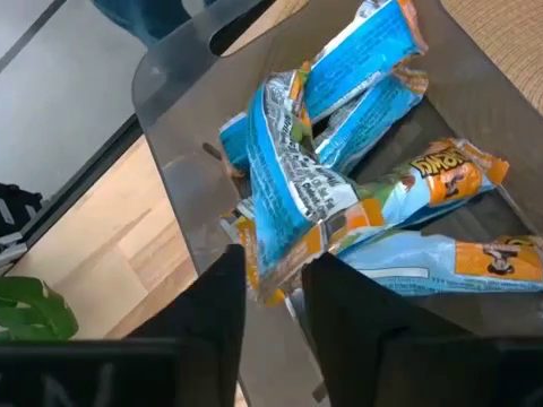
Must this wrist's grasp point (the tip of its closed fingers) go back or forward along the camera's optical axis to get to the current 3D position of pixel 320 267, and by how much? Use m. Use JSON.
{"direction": "back", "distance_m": 0.020}

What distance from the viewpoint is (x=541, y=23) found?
0.672 ft

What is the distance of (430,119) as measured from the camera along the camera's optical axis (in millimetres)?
206

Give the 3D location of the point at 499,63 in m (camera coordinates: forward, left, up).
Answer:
(0.207, -0.123, 0.076)

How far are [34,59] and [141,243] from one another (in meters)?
1.844

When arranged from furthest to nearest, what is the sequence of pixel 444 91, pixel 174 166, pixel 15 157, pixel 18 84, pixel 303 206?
pixel 18 84 → pixel 15 157 → pixel 444 91 → pixel 174 166 → pixel 303 206

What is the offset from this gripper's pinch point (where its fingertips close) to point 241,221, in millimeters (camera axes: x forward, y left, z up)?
(66, 17, 10)

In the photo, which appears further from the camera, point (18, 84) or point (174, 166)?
point (18, 84)

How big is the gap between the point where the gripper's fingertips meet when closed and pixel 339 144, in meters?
0.088

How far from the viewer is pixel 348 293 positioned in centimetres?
7.6

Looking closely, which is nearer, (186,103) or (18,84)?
(186,103)

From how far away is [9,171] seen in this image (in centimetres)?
148.2

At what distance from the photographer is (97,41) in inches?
60.24

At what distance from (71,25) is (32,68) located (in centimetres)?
26.9

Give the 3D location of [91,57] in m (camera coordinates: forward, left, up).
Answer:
(1.517, 0.773, 0.628)

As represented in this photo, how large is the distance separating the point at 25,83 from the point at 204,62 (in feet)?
6.030

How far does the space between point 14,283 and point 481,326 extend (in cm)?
23.9

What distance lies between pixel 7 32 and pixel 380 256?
7.397ft

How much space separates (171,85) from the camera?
0.602 feet

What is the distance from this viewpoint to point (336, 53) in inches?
6.87

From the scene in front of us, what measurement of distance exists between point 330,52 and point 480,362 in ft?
0.525

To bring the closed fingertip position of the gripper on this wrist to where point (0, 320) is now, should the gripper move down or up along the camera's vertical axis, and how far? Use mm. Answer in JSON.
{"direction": "down", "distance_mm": 43}

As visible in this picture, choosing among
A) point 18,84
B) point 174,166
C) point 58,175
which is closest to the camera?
point 174,166

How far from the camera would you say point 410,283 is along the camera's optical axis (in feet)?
0.546

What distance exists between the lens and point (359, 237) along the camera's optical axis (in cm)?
15.5

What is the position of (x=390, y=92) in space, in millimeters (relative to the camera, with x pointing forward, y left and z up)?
(193, -61, 57)

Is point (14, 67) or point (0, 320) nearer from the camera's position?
point (0, 320)
